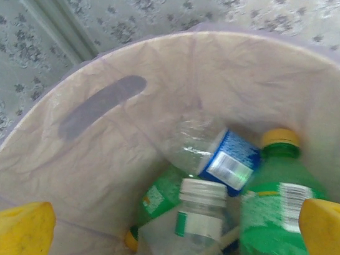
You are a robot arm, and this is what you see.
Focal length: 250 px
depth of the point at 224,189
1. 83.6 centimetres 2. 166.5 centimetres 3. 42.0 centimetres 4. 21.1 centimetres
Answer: 4
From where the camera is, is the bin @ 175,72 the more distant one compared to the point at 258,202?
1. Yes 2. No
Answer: 1
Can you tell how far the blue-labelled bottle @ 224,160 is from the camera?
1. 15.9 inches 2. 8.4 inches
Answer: 2
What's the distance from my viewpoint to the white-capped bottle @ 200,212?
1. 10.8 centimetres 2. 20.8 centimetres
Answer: 2
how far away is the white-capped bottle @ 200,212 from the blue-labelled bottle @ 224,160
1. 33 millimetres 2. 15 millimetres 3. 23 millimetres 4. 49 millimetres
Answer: 4
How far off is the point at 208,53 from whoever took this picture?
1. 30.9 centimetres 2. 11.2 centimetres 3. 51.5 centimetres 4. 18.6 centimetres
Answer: 4
